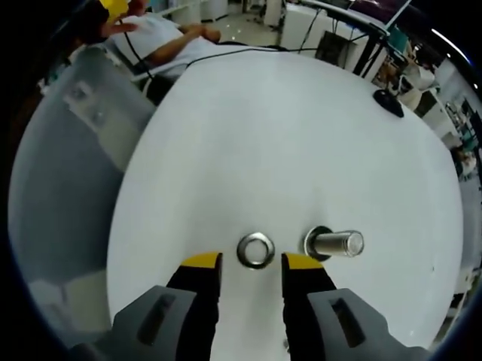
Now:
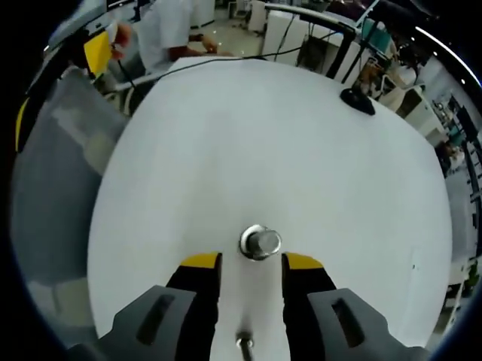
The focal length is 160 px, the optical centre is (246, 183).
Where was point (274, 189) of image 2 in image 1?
[328, 190]
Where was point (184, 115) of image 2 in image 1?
[225, 104]
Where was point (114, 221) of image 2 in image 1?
[144, 224]
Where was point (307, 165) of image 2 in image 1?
[355, 165]
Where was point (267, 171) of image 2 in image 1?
[321, 171]
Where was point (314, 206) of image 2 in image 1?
[362, 208]
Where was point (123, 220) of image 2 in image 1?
[155, 223]
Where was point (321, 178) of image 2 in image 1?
[366, 180]
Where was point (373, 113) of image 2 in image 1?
[401, 115]
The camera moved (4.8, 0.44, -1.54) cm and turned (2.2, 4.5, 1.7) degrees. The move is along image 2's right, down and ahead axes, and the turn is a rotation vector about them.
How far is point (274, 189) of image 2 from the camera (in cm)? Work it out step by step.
Match in image 1: (328, 190)
Lens distortion: too large to triangulate
Depth ≈ 18.9 cm
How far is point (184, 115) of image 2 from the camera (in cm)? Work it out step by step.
Match in image 1: (225, 104)
Lens distortion: too large to triangulate
Depth ≈ 22.0 cm
